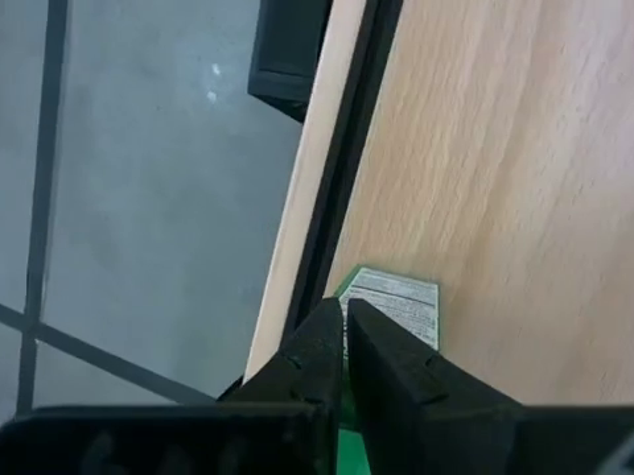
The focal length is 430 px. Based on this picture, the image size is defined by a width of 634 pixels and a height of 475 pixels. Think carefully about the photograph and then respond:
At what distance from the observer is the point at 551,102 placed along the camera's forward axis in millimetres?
180

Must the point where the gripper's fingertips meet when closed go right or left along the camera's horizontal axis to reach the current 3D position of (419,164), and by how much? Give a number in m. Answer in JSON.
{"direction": "right", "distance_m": 0.039}

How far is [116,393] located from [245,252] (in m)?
0.701

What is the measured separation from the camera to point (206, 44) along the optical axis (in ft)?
3.668

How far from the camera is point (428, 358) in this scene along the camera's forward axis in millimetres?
72

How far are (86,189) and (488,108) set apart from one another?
1.359m

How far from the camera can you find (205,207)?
119.5 centimetres

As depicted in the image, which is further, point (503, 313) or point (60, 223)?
point (60, 223)

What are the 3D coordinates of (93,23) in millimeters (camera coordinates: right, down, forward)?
(-639, -612, 1196)

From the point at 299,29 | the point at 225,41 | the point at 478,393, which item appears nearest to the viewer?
the point at 478,393

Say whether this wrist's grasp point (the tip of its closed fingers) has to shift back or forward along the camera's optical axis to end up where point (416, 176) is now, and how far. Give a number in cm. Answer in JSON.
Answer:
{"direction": "forward", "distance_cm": 8.8}

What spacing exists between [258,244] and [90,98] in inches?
26.31

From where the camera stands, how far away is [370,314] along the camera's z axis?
0.094 m

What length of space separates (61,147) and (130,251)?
0.390m

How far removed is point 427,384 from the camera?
0.208ft

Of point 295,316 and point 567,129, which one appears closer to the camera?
point 567,129

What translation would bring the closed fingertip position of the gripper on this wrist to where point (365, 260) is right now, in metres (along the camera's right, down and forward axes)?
(0.016, -0.009, 0.100)

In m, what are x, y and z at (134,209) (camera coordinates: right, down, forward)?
(-0.547, -0.085, 1.259)

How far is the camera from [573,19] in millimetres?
173

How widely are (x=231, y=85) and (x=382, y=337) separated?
1143 millimetres

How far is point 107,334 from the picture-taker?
136.4 centimetres

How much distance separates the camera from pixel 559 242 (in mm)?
187

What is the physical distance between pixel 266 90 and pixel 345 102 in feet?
1.375

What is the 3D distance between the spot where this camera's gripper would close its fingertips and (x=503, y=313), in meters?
0.118

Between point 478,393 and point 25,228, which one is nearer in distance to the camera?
point 478,393

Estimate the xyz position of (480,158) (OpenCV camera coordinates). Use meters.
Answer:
(0.071, -0.034, 0.190)

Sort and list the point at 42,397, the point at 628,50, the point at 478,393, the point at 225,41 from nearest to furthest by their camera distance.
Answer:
the point at 478,393, the point at 628,50, the point at 225,41, the point at 42,397
